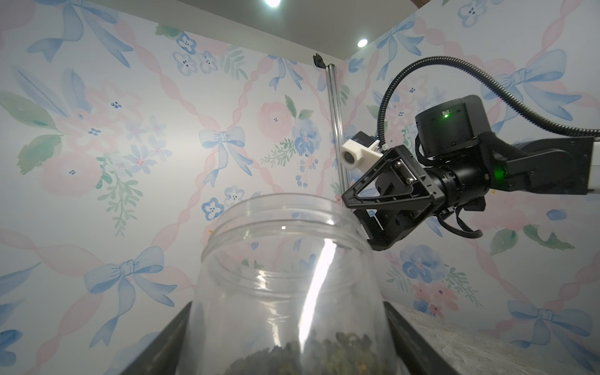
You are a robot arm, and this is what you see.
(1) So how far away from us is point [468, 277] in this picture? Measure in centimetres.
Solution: 66.2 cm
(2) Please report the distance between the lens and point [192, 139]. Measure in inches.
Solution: 22.9 in
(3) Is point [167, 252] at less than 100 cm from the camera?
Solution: Yes
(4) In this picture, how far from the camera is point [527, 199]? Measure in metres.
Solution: 0.536 m
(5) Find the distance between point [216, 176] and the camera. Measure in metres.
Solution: 0.618 m
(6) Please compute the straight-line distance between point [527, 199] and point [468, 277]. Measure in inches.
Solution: 10.7 in
